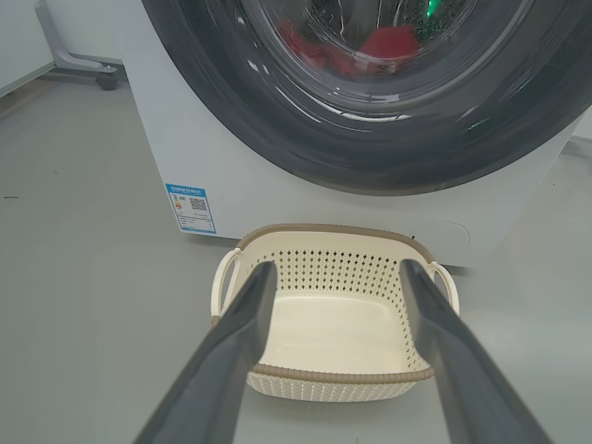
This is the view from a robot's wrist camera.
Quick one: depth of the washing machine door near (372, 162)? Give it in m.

0.373

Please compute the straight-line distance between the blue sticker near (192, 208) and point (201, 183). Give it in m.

0.060

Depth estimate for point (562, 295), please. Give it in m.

0.536

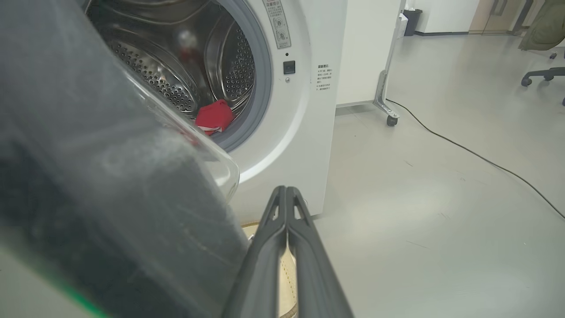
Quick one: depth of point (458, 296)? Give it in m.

0.482

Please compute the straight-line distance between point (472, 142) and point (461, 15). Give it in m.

2.415

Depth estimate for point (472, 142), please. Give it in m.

0.936

